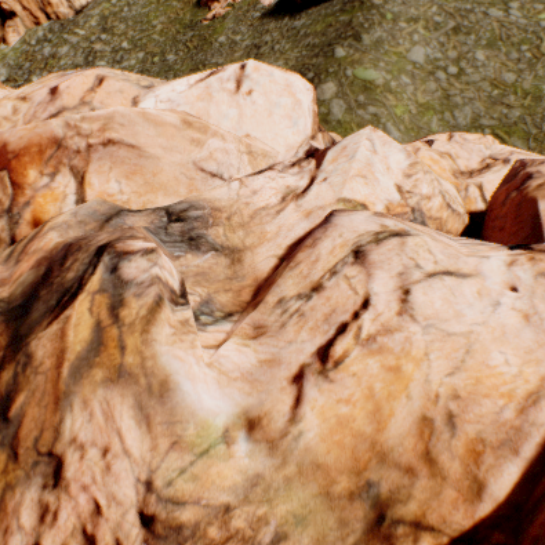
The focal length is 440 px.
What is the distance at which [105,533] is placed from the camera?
5.62m

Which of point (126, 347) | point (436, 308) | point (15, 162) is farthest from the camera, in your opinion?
point (15, 162)

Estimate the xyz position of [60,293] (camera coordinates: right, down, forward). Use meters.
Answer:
(-3.23, 0.29, 6.51)

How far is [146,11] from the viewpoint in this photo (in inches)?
1696

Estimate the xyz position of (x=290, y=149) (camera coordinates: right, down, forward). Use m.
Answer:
(0.46, -3.40, 11.83)

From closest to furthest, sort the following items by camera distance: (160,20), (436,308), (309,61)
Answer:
(436,308) < (309,61) < (160,20)

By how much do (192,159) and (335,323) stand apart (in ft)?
18.3

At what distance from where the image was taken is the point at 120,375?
579 centimetres

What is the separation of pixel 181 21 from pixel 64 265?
42302 millimetres

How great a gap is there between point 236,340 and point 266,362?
0.56 metres

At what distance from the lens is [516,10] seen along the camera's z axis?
27.5 metres

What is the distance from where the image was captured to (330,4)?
31448 millimetres

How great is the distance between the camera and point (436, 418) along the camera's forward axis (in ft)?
18.4

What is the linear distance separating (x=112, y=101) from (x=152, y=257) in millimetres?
8394

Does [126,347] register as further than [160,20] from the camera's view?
No

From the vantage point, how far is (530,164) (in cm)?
1287

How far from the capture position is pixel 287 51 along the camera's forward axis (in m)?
29.5

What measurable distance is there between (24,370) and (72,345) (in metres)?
0.90

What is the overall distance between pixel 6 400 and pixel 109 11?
51232 mm

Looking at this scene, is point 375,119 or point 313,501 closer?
point 313,501

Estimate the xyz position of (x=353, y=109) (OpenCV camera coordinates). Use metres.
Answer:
(4.61, -9.44, 24.84)

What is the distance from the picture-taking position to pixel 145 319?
6.05m

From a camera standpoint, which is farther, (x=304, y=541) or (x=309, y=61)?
(x=309, y=61)
